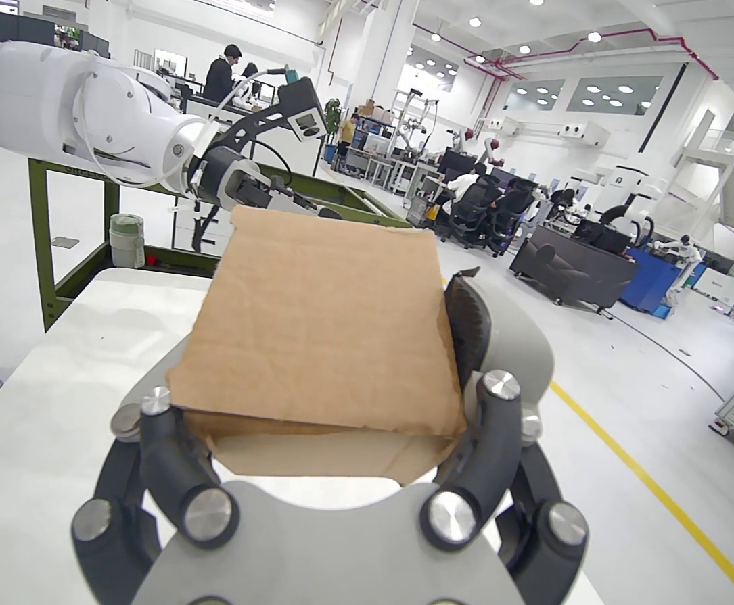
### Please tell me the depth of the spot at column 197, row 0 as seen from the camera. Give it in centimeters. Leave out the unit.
519.9

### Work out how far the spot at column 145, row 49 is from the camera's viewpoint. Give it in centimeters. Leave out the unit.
534.6

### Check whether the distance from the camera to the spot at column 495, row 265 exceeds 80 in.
yes

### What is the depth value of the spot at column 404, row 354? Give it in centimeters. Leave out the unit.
9.4

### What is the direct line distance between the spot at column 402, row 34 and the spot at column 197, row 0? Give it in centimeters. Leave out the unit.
381.4

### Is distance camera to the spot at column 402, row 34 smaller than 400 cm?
no

